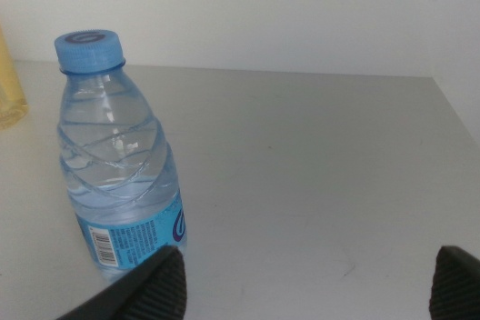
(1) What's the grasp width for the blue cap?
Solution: 1.2 inches
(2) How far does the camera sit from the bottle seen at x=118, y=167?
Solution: 8.9 inches
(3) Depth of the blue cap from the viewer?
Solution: 8.0 inches
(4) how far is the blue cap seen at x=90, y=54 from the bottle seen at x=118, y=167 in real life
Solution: 2.4 inches
